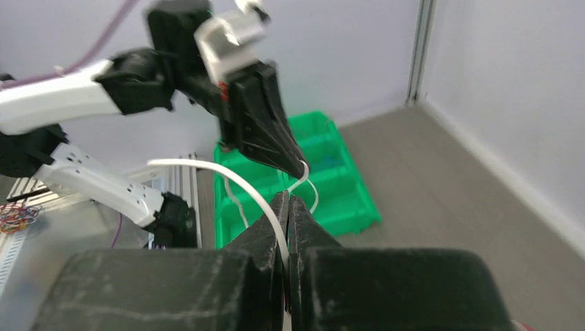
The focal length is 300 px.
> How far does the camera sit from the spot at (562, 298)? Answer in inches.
Somewhere near 20.0 in.
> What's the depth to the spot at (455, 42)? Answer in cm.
Close to 75.4 cm.
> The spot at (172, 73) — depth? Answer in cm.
The depth is 35.2 cm.
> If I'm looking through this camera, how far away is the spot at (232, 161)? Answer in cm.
Around 75.6 cm.
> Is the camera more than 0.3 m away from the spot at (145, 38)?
yes
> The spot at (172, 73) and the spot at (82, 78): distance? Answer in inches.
Roughly 4.6 in.
